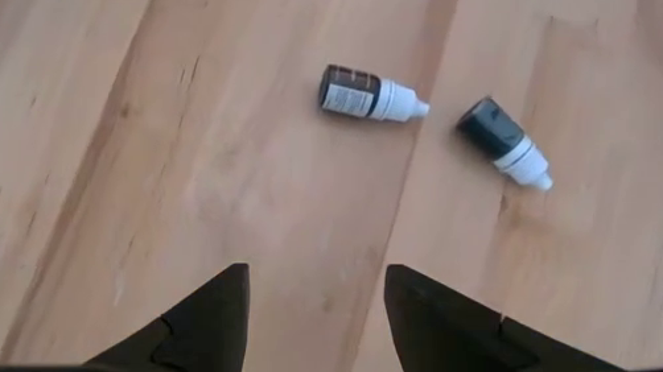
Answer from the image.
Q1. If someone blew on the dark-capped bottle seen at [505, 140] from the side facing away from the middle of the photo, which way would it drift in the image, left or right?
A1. left

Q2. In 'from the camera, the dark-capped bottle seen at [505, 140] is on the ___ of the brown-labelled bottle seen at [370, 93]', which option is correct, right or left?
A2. right

